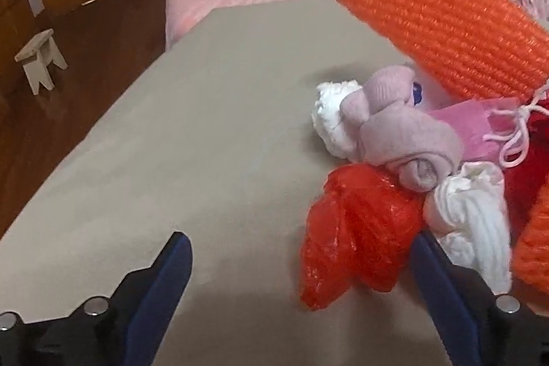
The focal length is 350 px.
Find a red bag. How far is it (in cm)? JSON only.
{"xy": [352, 238], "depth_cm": 13.5}
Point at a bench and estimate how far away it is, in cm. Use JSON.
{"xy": [199, 119], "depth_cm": 26.9}
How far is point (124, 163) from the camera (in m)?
0.24
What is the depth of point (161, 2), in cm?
236.6
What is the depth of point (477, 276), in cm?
8.2
